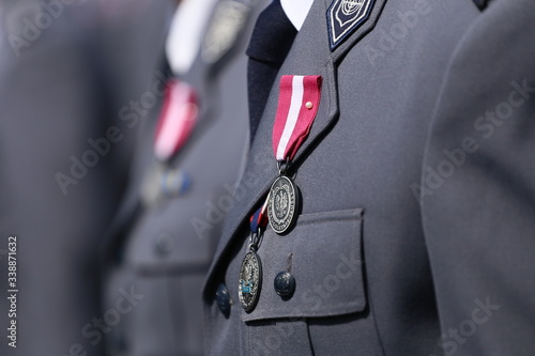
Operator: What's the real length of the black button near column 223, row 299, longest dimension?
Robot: about 0.9 inches
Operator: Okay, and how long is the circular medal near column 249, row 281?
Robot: about 1.5 inches
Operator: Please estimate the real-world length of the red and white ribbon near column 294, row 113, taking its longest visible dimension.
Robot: about 2.2 inches
